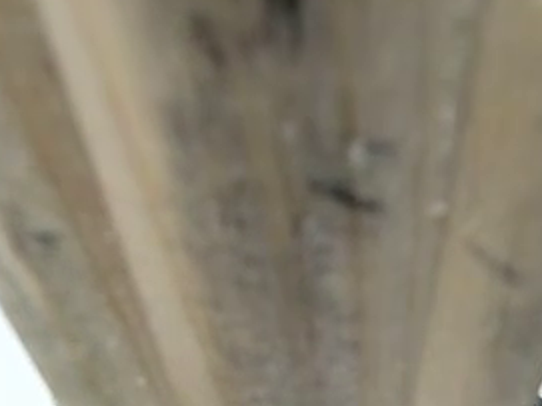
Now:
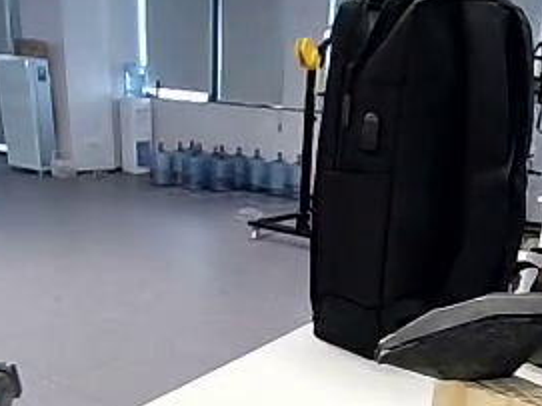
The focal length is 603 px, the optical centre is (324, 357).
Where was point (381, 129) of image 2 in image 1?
out of view
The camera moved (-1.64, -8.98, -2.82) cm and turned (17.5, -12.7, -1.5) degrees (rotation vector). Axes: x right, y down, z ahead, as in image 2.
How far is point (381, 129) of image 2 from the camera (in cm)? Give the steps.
Same point in image 1: out of view, so can't triangulate
Estimated depth ~ 65.6 cm
